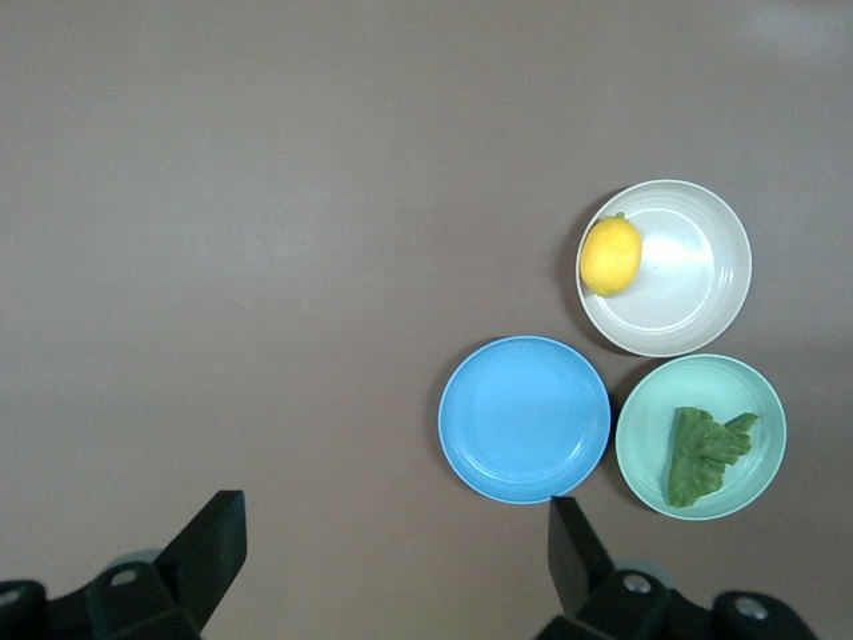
**Question:** As a diptych made by cutting this image in two, which panel omits the lemon, right or left?
**Answer:** left

**Question:** Would the lemon overhang the gripper less than the pale mint green plate @ column 721, row 386 does?
**Answer:** yes

**Question:** Claim one: the blue plate @ column 525, row 407 is longer than the lemon. Claim two: the blue plate @ column 525, row 407 is shorter than the lemon. Which one can be rejected, claim one or claim two?
**Answer:** claim two

